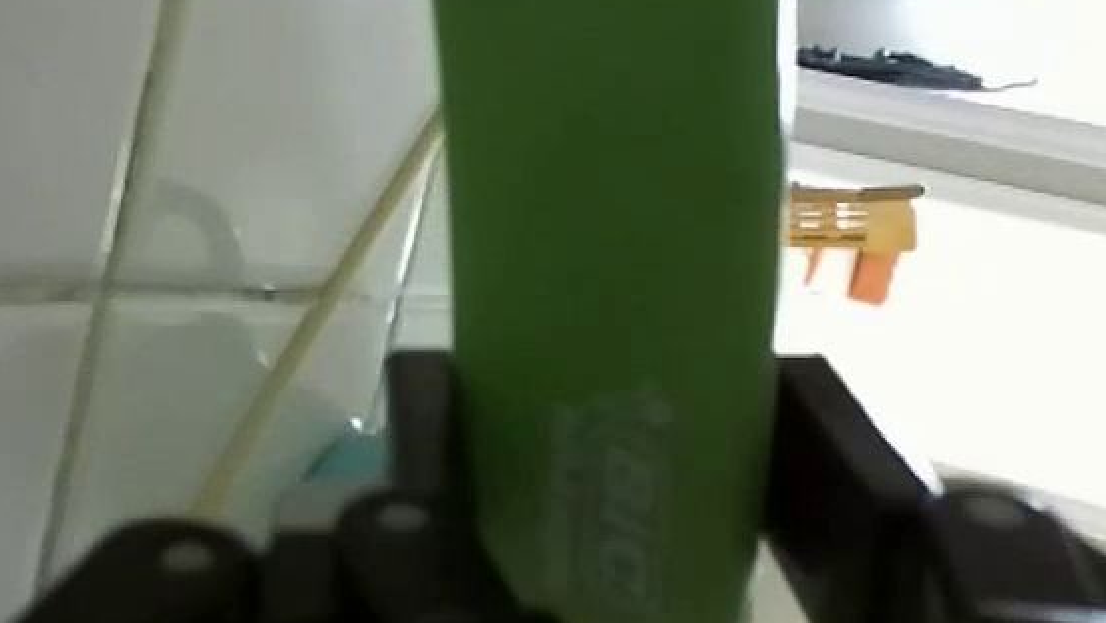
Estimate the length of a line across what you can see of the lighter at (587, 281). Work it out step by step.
True size ~ 3.2 cm
Endpoints: (449, 284), (776, 278)
Apparent size = sqrt((776 - 449)**2 + (284 - 278)**2) = 327 px
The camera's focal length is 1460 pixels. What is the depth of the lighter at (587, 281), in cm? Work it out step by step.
Distance from the camera = focal length * true size / apparent size = 1460 * 3.2 / 327 = 14.3 cm
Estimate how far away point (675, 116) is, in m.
0.137
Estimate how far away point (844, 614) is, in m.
0.141
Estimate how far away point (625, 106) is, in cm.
13.8
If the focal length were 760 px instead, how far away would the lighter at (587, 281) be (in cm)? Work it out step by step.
Distance from the camera = focal length * true size / apparent size = 760 * 3.2 / 327 = 7.4 cm
